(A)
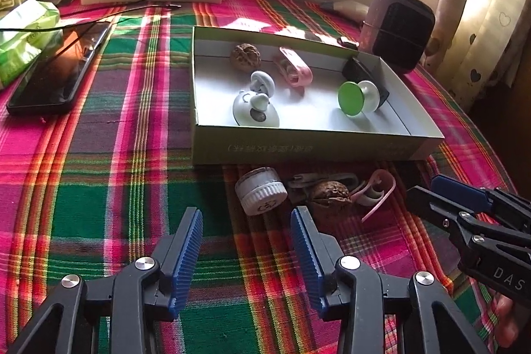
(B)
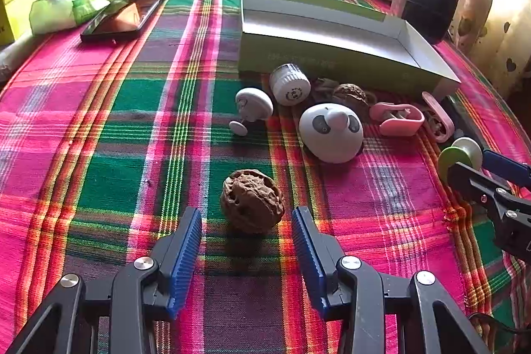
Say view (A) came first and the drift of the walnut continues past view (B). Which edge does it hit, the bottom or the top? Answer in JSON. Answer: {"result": "the bottom"}
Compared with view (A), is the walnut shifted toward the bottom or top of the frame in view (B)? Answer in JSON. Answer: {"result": "bottom"}
